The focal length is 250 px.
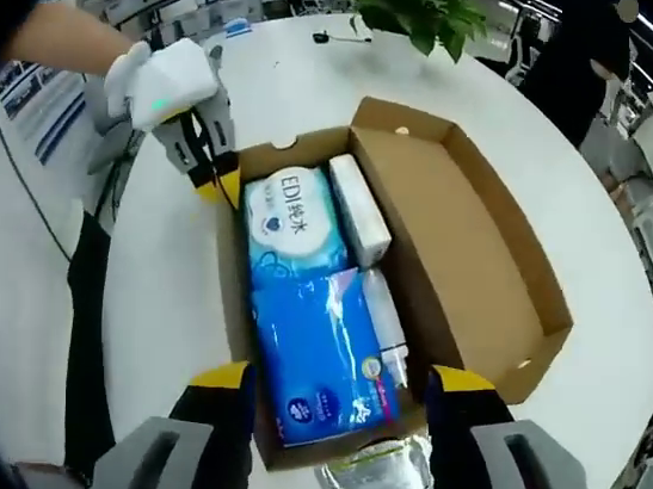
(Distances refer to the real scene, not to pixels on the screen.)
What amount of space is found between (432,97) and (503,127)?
0.185m

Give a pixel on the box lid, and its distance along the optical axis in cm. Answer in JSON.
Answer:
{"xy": [475, 192], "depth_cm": 27.3}

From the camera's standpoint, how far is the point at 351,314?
0.193 metres

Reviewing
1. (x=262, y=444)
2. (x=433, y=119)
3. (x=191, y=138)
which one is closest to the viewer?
(x=262, y=444)

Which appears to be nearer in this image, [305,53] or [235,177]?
[235,177]

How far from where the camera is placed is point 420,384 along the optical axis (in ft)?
0.633

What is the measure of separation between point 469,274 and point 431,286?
4.9 cm

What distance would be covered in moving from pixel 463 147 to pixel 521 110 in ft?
1.805

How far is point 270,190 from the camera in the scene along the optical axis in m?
0.254

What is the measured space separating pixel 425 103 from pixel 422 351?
505 mm

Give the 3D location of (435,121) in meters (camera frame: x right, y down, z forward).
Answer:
(0.142, -0.166, 0.283)

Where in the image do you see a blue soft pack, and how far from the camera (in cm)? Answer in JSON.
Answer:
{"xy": [320, 347], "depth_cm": 17.7}

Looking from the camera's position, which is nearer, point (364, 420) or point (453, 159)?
point (364, 420)

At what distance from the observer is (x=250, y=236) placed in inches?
9.31

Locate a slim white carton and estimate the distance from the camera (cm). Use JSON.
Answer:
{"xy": [358, 208], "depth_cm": 23.4}

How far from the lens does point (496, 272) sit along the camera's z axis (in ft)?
0.678

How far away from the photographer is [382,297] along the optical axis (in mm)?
226

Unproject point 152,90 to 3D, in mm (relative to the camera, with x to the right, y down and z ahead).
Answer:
(-127, -114, 123)

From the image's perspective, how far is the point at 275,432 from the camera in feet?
0.506

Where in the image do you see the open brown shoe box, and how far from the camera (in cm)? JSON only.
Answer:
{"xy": [493, 240], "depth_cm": 23.4}

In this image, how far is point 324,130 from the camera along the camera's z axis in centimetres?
25.5
